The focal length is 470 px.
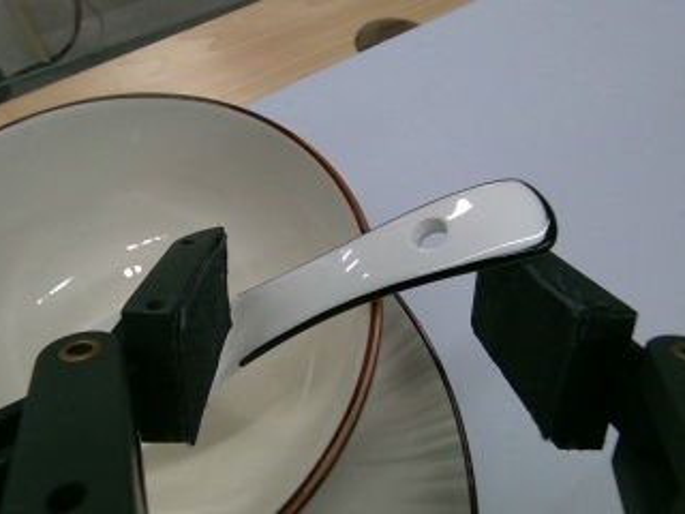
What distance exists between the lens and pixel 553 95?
23.7 centimetres

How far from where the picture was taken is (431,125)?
0.728 feet

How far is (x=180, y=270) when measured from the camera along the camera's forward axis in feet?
0.26

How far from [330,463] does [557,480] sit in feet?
0.34

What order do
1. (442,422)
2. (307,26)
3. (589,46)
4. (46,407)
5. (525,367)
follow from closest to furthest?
(46,407) → (525,367) → (442,422) → (589,46) → (307,26)

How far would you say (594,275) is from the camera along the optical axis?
186 mm

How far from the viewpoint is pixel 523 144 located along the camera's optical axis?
0.718ft

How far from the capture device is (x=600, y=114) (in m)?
0.23

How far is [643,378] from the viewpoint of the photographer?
6.9 cm

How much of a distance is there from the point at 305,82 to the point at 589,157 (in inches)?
5.41

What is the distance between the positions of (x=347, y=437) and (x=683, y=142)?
227 mm

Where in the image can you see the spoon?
(431, 243)

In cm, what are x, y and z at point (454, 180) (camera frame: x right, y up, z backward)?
(4.8, 3.3, -20.5)

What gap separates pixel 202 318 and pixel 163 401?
0.050 ft

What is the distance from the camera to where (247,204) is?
0.13m

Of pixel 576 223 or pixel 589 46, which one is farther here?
pixel 589 46

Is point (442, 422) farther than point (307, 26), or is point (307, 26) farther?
point (307, 26)

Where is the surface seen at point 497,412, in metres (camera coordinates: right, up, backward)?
(0.051, -0.051, -0.157)

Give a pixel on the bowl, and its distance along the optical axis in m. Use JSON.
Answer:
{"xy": [13, 290], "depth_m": 0.123}
